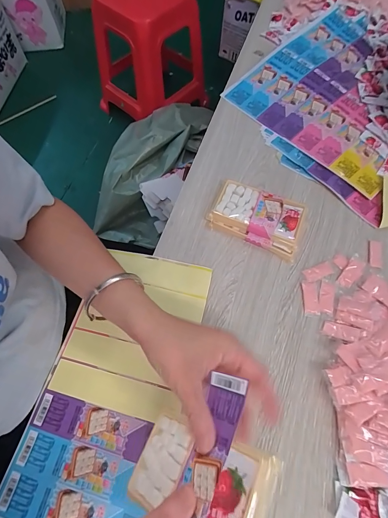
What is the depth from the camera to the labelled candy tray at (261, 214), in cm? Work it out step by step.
Opposite edges: (215, 200), (298, 233)
Real size across the view ≈ 13.3 cm
Size in pixels = √((298 - 215)² + (233 - 200)²) = 89 px
Focal length ≈ 300 px
Depth = focal length · real size / size in pixels = 300 · 13.3 / 89 = 44.8 cm
